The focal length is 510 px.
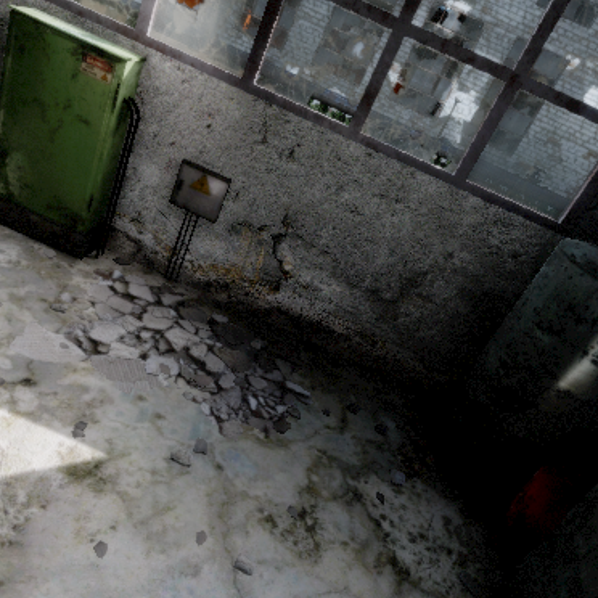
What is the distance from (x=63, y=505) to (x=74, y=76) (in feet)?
14.1

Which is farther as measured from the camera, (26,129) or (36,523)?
(26,129)

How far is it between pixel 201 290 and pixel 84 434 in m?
2.91

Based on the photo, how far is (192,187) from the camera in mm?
6176

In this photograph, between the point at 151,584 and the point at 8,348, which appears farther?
the point at 8,348

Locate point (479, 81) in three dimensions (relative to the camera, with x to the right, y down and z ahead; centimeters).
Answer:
(926, -1126, 2631)

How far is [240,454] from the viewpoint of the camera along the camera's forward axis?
15.7 feet

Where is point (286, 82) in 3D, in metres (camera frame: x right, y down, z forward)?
(-0.60, -10.05, 23.42)

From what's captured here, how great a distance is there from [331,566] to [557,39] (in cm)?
2843

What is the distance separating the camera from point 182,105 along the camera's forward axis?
583 centimetres

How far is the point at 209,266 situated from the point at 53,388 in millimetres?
2660

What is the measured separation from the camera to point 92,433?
4318mm

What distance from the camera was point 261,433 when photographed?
5134mm

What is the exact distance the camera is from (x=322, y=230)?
246 inches

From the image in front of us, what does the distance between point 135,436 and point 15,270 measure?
2593 millimetres

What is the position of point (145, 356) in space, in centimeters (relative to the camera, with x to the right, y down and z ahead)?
(-161, 59, 535)

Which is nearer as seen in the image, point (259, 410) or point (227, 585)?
point (227, 585)

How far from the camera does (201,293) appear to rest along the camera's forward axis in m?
6.84

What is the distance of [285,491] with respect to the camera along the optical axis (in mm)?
4660

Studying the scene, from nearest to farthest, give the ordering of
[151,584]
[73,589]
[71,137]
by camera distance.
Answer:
1. [73,589]
2. [151,584]
3. [71,137]

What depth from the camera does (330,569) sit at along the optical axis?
13.8 ft

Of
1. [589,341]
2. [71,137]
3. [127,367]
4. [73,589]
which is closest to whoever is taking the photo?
[73,589]

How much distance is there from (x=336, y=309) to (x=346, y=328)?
0.31 meters
